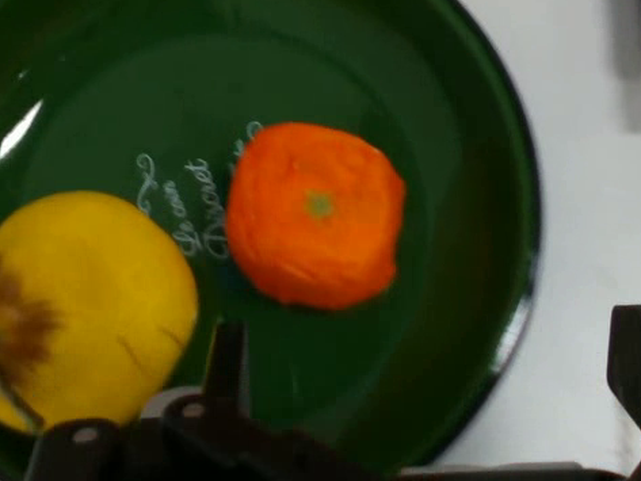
Q: Please verify whether the lens is less than 14 cm from the spot at (493, 45).
A: No
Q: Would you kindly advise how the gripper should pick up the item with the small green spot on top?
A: Grip its sides gently.
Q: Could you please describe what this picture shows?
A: A robot gripper is over a dark green plate holding an orange, tangerine-like item and a rounded yellow item with a brown patch, on a light surface.
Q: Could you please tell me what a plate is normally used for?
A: It is normally used for holding or serving food.
